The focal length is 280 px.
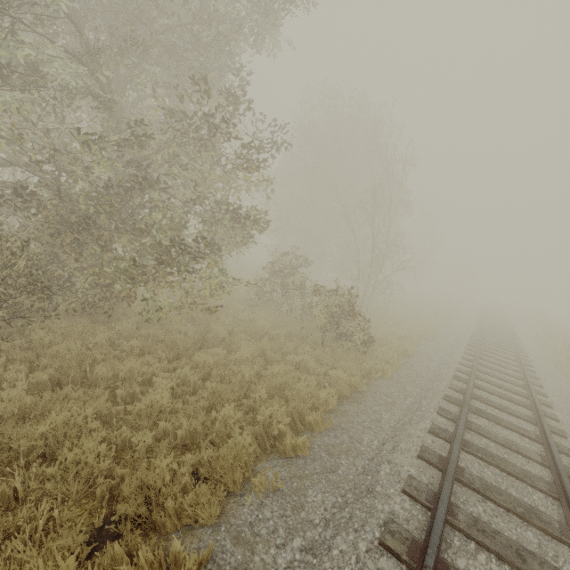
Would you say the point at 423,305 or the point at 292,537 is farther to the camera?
the point at 423,305

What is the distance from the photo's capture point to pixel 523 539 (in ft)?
12.0

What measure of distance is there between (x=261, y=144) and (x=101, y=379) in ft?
22.8

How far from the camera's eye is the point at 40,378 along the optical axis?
17.0 feet

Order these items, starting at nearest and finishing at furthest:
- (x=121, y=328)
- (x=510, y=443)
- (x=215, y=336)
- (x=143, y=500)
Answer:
1. (x=143, y=500)
2. (x=510, y=443)
3. (x=121, y=328)
4. (x=215, y=336)

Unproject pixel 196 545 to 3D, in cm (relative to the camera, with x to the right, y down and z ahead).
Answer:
(-92, 272, 297)

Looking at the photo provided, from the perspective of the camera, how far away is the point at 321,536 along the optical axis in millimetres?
3262

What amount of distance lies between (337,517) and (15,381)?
591cm

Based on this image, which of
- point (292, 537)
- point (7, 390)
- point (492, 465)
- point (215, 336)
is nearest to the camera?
point (292, 537)

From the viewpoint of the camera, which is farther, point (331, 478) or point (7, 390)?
point (7, 390)

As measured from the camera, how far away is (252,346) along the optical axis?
867 centimetres

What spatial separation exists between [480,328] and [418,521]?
63.1 feet

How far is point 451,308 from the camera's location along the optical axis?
28.7m

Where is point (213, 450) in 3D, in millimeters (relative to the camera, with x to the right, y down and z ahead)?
(-1202, 2769, 4777)

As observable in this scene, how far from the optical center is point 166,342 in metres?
7.42

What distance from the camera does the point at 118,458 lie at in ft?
14.2

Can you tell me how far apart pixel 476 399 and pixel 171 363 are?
8.09m

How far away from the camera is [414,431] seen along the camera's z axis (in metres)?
5.55

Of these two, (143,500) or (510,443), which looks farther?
(510,443)

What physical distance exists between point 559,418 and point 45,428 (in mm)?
11444

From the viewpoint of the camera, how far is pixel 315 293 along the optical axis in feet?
33.7

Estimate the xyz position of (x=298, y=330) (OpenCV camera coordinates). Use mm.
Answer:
(510, 1696, 10539)

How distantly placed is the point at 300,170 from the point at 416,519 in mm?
25006
